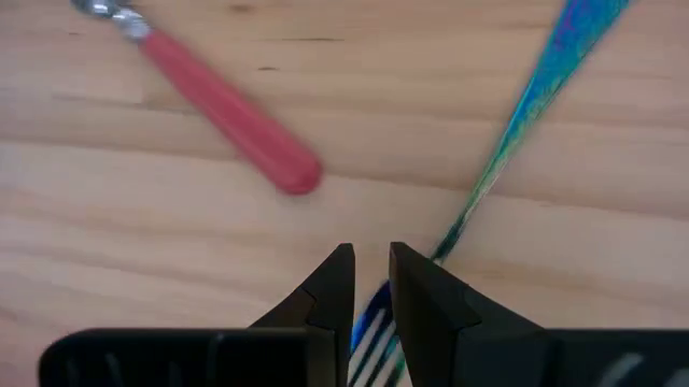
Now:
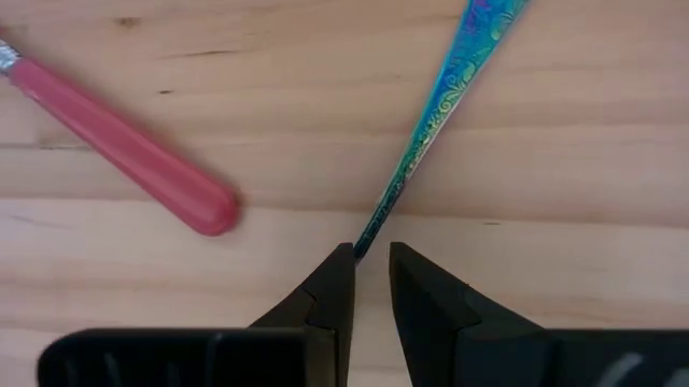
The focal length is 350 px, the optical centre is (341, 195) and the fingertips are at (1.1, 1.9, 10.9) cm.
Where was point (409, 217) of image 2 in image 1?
[492, 196]
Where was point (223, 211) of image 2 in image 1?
[306, 176]
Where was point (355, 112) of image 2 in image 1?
[446, 100]
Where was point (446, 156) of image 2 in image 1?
[532, 146]
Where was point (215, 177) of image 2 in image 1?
[303, 146]
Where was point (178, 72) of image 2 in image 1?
[282, 53]
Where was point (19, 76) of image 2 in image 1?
[147, 45]
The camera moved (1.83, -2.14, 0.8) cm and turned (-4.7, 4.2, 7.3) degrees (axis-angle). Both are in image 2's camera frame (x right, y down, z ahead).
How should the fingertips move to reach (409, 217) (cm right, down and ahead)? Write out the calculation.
Match in image 1: (492, 196)
Lens distortion: small
Corrected for the turn = (492, 196) rotated by (4.7, -4.2, -7.3) degrees = (460, 150)
Disparity in y = 150 − 217 = -67 px
Pixels from centre = 150 − 195 = -45 px
Depth = (focal length × move down − pixels from centre × move ahead) ÷ disparity = (350 × (-2.14) − (-45) × 0.8) ÷ (-67) = (-749 − (-36)) ÷ (-67) = -713 ÷ (-67) = 10.6 cm
Right of the camera = (x − centre x) × depth ÷ focal length = (409 − 341) × 10.6 ÷ 350 = 2.1 cm
Down from the camera = (y − centre y) × depth ÷ focal length = (217 − 195) × 10.6 ÷ 350 = 0.7 cm
From the fingertips = (right, down, depth) − fingertips = (2.1, 0.7, 10.6) − (1.1, 1.9, 10.9) = (1.0, -1.2, -0.3) cm
Between the fingers? maybe
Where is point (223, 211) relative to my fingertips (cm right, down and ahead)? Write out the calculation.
Match in image 1: (306, 176)
Lens distortion: small
Corrected for the turn = (306, 176) rotated by (4.7, -4.2, -7.3) degrees = (276, 153)
Disparity in y = 153 − 211 = -58 px
Pixels from centre = 153 − 195 = -42 px
Depth = (focal length × move down − pixels from centre × move ahead) ÷ disparity = (350 × (-2.14) − (-42) × 0.8) ÷ (-58) = (-749 − (-33.6)) ÷ (-58) = -715.4 ÷ (-58) = 12.3 cm
Right of the camera = (x − centre x) × depth ÷ focal length = (223 − 341) × 12.3 ÷ 350 = -4.1 cm
Down from the camera = (y − centre y) × depth ÷ focal length = (211 − 195) × 12.3 ÷ 350 = 0.6 cm
From the fingertips = (right, down, depth) − fingertips = (-4.1, 0.6, 12.3) − (1.1, 1.9, 10.9) = (-5.2, -1.3, 1.4) cm
Between the fingers? no
